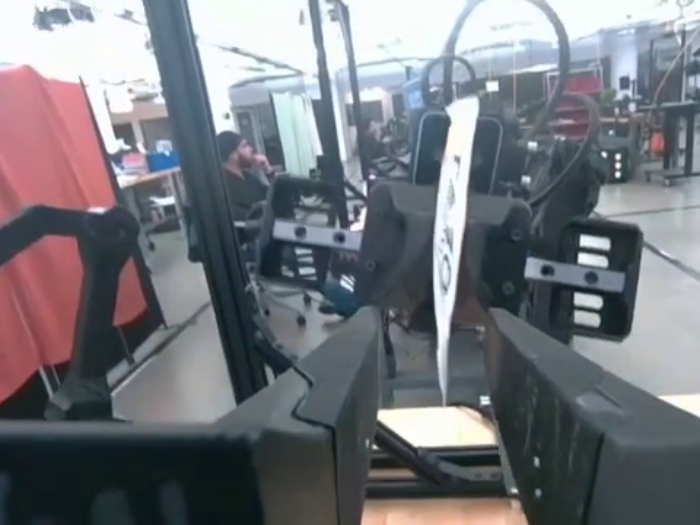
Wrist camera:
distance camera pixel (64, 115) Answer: ~271.1cm.
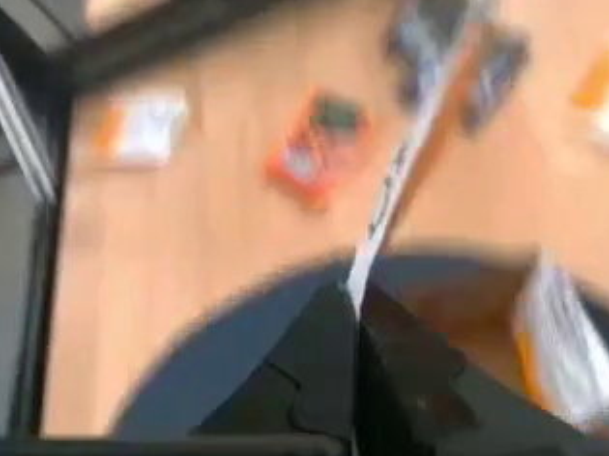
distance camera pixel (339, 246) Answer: ~41.8cm.
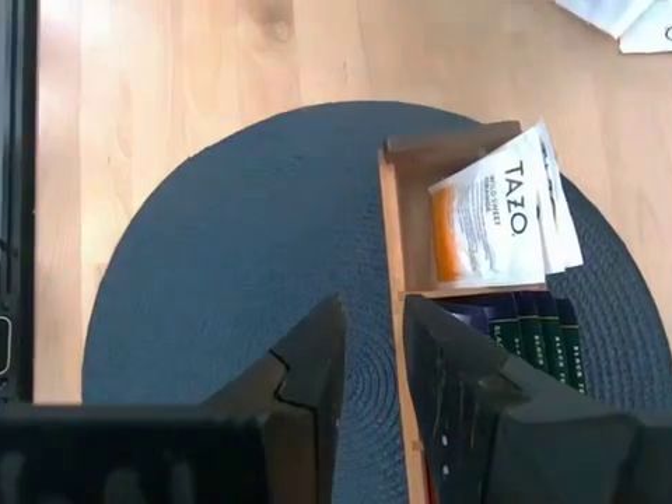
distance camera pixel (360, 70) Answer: ~31.9cm.
